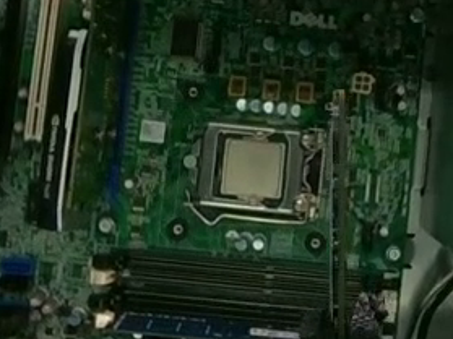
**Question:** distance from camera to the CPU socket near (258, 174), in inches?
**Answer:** 13.7 in.

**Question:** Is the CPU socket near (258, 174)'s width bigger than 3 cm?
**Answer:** Yes.

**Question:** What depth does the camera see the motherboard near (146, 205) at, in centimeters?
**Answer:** 35.0 cm.

